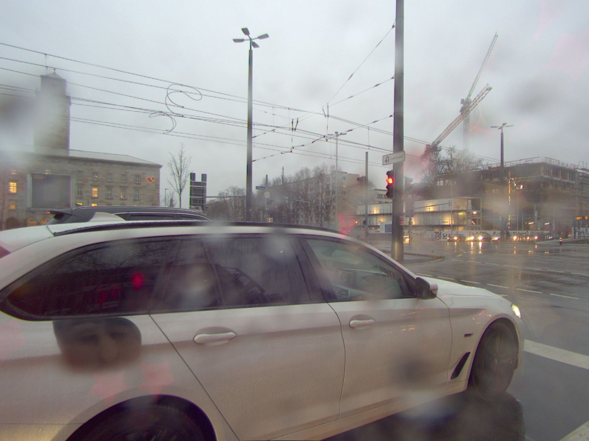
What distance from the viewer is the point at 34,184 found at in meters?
45.2

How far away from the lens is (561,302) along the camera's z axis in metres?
7.06

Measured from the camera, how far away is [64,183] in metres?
46.8

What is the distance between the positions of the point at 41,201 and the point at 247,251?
177 feet

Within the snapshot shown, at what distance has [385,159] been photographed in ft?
49.2

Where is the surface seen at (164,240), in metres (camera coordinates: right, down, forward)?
(-0.72, 0.11, 2.00)

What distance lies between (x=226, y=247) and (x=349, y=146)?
13.6 m

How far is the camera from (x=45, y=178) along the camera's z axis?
4577 centimetres

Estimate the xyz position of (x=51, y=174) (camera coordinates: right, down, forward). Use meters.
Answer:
(-31.29, -5.65, 46.05)

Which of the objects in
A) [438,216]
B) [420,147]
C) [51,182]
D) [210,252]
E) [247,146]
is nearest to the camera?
[210,252]

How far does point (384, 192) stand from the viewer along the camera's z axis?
15.2m

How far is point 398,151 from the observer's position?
14556mm

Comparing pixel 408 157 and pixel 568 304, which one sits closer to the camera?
pixel 568 304

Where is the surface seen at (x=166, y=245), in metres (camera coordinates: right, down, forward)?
(-0.71, 0.13, 2.01)

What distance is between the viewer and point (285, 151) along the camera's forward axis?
76.1 feet

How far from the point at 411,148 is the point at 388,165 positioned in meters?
1.07

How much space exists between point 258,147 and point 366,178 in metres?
9.25

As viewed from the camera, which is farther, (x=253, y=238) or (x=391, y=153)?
(x=391, y=153)

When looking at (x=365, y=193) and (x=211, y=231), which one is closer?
(x=211, y=231)

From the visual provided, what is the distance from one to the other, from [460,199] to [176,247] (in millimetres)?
83210

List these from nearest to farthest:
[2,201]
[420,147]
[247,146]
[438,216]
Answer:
[420,147], [247,146], [2,201], [438,216]

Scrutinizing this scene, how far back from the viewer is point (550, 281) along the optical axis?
9.49m

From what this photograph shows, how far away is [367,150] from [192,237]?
13.9 meters
